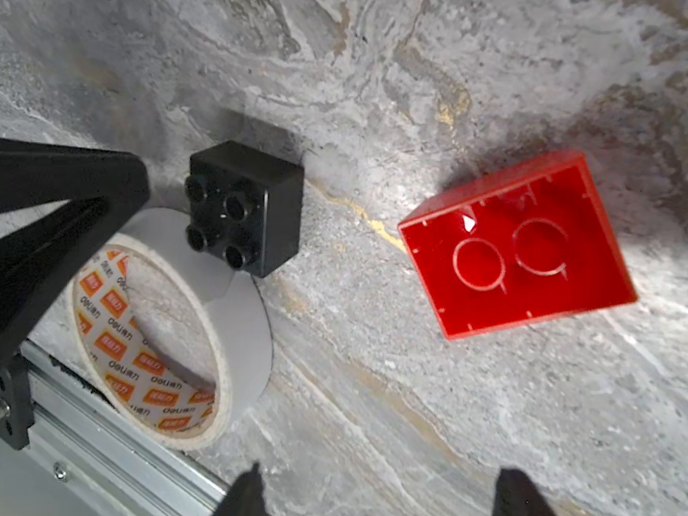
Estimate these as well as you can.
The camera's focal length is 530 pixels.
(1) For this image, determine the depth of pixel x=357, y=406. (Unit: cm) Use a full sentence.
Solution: Pixel x=357, y=406 lies at roughly 20.0 centimetres from the camera.
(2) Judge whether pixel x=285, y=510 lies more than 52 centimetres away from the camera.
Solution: No.
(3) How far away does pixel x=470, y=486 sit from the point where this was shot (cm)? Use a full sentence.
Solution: The depth of pixel x=470, y=486 is 18.6 centimetres.
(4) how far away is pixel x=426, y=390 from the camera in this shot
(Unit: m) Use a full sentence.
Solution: From where the picture was taken, pixel x=426, y=390 is about 0.180 metres away.
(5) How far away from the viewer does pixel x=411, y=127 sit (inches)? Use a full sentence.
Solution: The camera sees pixel x=411, y=127 at a depth of 5.7 inches.
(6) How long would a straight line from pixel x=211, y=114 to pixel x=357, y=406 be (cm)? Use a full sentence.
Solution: The distance of pixel x=211, y=114 from pixel x=357, y=406 is about 11.1 centimetres.
